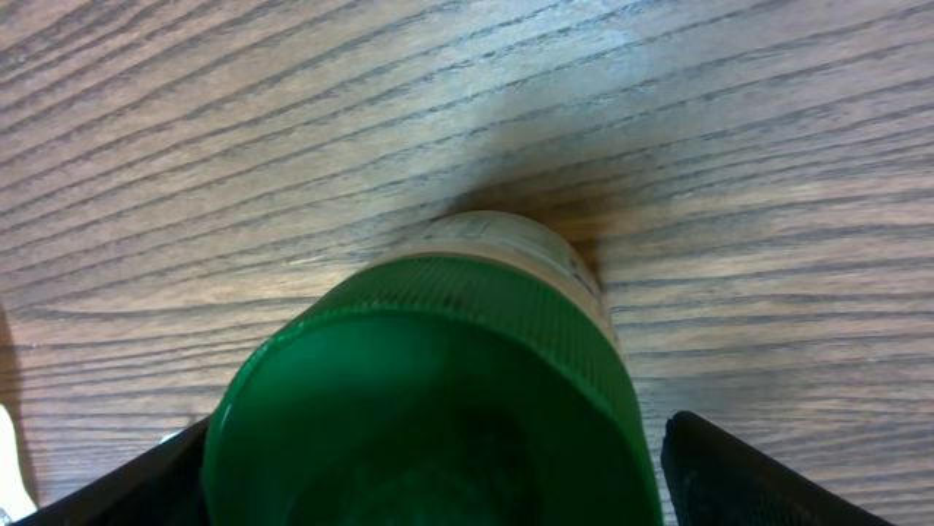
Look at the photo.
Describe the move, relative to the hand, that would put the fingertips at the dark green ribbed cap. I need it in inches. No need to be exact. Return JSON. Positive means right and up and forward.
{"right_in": 0, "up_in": 1, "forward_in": -1}
